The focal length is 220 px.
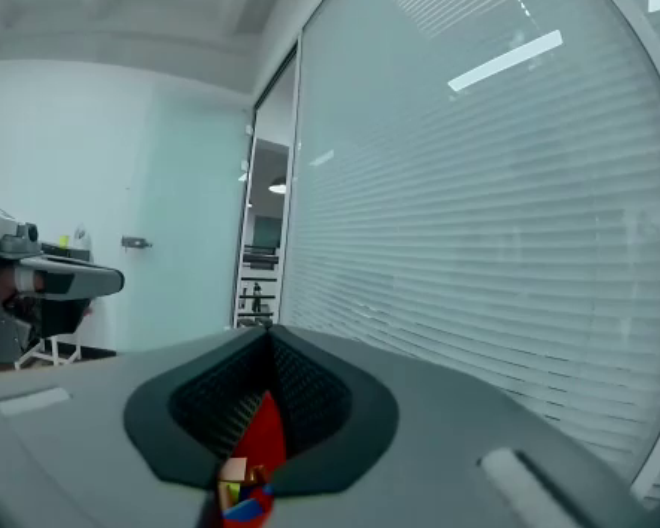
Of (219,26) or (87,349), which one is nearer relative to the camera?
(87,349)

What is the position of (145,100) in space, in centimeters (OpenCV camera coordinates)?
(-140.1, -124.0, 106.5)

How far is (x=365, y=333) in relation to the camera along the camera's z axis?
1.920 feet

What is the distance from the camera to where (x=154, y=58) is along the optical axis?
1.052 m

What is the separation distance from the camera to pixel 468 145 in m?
0.367

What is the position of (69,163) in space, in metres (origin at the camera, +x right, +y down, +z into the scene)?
(-1.870, -0.641, 0.833)

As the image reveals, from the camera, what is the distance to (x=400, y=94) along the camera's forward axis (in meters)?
0.469

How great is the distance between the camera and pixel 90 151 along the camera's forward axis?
2.995ft

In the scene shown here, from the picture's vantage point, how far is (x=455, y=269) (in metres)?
0.412

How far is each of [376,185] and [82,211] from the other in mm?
1916

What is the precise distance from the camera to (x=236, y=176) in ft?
5.298

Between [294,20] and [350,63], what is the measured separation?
34.54 inches

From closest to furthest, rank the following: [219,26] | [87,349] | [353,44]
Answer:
1. [353,44]
2. [87,349]
3. [219,26]

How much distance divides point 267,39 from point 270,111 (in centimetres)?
68.0

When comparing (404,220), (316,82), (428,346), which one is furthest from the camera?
(316,82)

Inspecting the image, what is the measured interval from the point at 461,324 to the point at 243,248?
166.5cm

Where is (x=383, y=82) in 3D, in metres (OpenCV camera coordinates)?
(0.174, -0.477, 0.503)

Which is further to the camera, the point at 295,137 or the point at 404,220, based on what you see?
the point at 295,137

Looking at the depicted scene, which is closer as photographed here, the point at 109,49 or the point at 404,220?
the point at 404,220

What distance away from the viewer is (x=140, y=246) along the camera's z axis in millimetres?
1251

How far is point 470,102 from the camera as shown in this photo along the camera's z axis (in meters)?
0.346

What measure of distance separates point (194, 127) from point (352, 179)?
155.5 centimetres

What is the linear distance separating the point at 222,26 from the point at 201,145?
148.5 cm
